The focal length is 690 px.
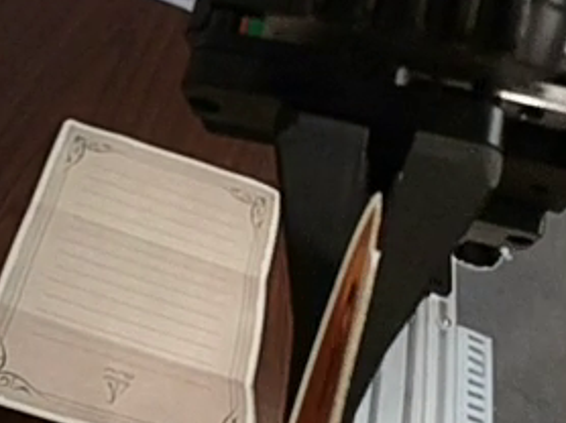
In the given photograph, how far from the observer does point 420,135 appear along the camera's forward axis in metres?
0.139

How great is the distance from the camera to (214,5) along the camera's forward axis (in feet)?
0.502

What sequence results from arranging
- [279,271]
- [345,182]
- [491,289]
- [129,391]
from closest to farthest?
[345,182] < [129,391] < [279,271] < [491,289]

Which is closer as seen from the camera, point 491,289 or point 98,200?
point 98,200

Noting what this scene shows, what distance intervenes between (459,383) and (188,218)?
0.847ft

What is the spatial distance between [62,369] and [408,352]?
0.275m

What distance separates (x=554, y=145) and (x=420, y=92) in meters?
0.039

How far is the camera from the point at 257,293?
51.1 centimetres

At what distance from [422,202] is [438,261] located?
0.012 m

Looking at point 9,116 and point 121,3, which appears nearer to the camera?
point 9,116

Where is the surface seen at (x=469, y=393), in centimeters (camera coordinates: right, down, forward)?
(15.6, 14.8, 54.0)

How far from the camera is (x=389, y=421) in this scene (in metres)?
0.492

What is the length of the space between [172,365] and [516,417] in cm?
30.0

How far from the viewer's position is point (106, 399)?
1.290 feet

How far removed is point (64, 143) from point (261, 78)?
1.328 ft

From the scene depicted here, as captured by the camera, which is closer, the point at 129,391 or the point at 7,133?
the point at 129,391

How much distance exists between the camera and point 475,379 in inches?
21.75

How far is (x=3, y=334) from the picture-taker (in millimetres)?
396

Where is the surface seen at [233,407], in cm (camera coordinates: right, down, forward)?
(-3.0, 12.8, 43.6)

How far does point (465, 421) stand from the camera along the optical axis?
1.713 ft

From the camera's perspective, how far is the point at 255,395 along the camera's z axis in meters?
0.460

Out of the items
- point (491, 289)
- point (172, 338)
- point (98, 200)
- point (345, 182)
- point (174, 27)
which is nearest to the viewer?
point (345, 182)

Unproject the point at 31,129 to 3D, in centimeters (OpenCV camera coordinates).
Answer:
(-19.9, -6.6, 51.6)
